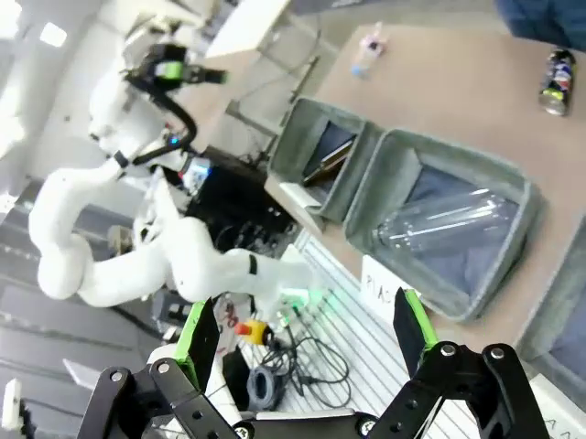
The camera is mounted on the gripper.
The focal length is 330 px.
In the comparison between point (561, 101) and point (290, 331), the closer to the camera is point (561, 101).
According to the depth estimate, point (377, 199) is 60.7 centimetres from the camera.
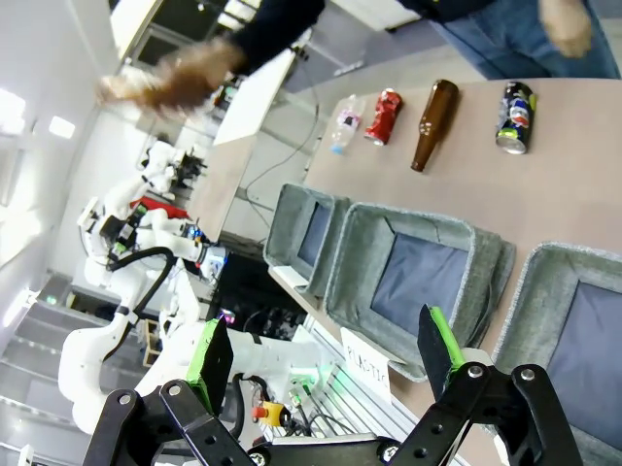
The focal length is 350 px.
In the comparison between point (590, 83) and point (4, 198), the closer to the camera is point (590, 83).
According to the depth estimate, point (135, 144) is 477.7 centimetres from the camera.
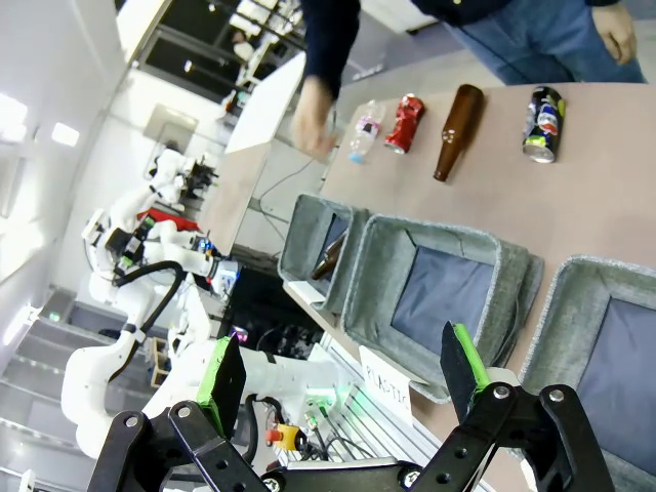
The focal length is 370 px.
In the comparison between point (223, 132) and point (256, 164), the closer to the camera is point (256, 164).
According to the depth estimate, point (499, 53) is 63.3 centimetres from the camera.
